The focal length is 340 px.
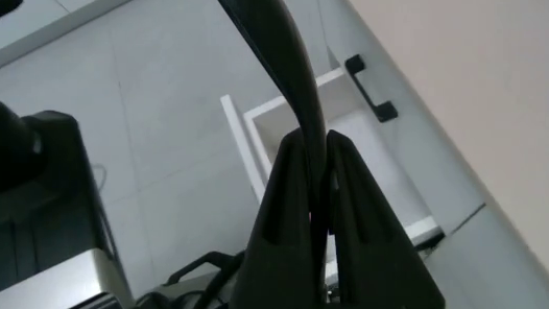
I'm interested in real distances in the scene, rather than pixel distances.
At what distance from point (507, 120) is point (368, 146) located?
462 mm

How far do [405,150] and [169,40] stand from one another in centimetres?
134.3

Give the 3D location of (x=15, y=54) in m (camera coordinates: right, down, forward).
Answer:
(-1.320, -0.509, 1.777)

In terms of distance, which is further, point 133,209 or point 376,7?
point 133,209

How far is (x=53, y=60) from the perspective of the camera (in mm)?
1743

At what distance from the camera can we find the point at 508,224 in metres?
0.22

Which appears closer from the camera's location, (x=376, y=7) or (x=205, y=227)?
(x=376, y=7)

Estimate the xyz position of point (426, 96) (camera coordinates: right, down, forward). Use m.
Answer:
(0.125, -0.048, 0.272)

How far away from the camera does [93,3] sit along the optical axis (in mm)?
1642

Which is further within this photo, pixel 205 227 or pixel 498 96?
pixel 205 227

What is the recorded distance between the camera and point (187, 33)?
1.49 meters

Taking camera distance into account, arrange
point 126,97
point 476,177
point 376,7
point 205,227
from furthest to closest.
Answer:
point 126,97, point 205,227, point 376,7, point 476,177

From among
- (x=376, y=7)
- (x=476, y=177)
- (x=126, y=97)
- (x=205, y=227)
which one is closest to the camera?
(x=476, y=177)

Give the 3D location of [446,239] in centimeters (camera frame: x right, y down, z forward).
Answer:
(23.9, 11.9, 46.1)

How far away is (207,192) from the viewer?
1.20 meters

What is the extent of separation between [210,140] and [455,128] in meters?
1.08

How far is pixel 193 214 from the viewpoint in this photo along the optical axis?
3.913 feet

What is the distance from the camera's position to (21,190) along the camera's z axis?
16.12 inches

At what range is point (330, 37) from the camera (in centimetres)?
54.3

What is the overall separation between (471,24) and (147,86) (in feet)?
4.55

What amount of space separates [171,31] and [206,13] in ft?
0.58

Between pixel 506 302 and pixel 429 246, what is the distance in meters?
0.26

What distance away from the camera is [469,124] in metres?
0.25
